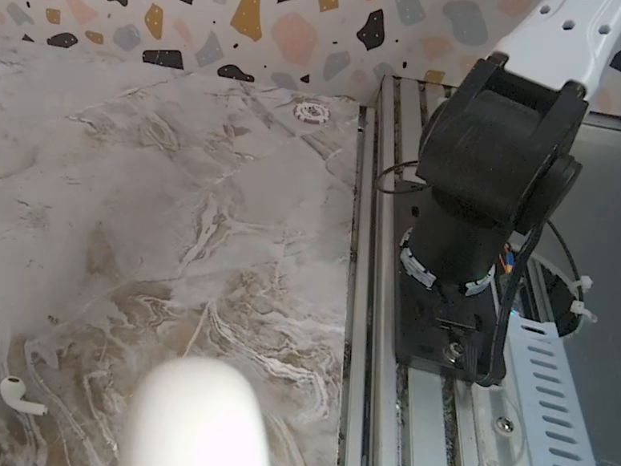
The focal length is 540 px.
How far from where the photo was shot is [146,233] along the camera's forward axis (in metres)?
0.430

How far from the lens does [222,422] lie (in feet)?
0.237

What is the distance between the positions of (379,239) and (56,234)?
10.71 inches

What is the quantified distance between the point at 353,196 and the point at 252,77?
11.48 inches

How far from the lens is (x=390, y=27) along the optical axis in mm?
702

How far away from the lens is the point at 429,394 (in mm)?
384

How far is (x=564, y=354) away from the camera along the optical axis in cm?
43.8

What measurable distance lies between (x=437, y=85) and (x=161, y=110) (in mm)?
355

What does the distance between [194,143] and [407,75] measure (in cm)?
31.8

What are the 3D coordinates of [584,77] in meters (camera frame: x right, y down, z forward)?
(0.152, -0.083, 0.365)

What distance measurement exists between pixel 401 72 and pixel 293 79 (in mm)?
133

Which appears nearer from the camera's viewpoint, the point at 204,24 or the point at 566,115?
the point at 566,115

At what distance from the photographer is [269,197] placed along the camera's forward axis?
0.500 metres

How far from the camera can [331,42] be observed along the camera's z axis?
71.2 cm

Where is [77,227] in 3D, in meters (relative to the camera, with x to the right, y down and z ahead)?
(-0.194, -0.004, 0.418)

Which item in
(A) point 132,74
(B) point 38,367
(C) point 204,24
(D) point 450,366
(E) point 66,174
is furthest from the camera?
(C) point 204,24

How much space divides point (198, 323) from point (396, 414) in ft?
0.471

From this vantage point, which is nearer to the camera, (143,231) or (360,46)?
(143,231)

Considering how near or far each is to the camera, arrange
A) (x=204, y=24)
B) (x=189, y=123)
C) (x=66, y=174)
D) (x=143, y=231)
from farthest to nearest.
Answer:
(x=204, y=24)
(x=189, y=123)
(x=66, y=174)
(x=143, y=231)

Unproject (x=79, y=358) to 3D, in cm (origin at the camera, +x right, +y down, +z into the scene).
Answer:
(-15.4, 7.9, 33.2)

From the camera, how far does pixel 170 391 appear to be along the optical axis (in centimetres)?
7.4

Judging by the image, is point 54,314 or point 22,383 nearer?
point 22,383

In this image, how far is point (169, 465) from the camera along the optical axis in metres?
0.067
